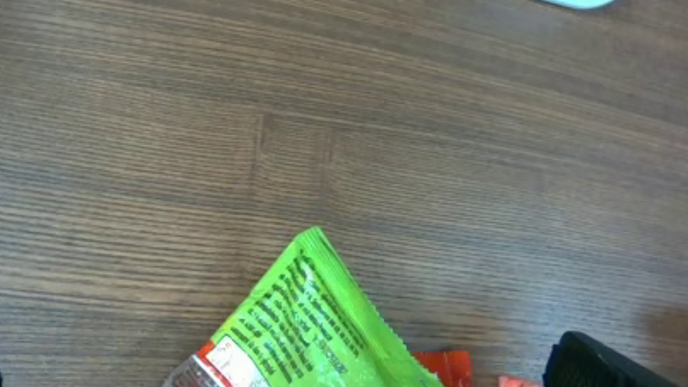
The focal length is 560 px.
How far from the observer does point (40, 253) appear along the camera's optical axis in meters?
0.216

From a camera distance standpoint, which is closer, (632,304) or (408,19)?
(408,19)

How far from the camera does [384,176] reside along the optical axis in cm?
29.1

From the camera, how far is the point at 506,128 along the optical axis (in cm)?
32.9

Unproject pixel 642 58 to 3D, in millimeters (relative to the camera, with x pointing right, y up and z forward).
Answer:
(197, 90, 388)

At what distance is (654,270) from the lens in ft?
1.178

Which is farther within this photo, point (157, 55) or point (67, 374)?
point (157, 55)

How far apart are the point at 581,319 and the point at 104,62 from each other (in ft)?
0.941

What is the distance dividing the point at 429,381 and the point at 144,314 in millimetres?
123

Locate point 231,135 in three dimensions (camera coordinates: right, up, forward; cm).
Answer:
(-5.4, 2.8, 25.9)

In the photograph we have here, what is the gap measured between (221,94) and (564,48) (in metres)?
0.223

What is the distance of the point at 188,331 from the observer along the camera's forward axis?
0.778 ft

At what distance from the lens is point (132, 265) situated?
23.1 cm

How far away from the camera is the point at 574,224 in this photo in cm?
33.9

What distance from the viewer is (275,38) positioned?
277 millimetres

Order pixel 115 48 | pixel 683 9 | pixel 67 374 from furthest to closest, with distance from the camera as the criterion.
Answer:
pixel 683 9, pixel 115 48, pixel 67 374

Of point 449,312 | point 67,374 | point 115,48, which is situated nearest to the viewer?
point 67,374

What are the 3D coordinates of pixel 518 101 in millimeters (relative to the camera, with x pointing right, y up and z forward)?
(101, 54, 337)

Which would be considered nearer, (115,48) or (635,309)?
(115,48)

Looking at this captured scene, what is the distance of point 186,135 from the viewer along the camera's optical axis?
0.820ft

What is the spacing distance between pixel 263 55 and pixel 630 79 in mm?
249

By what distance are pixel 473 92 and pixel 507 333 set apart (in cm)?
13.3

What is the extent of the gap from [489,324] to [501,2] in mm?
190
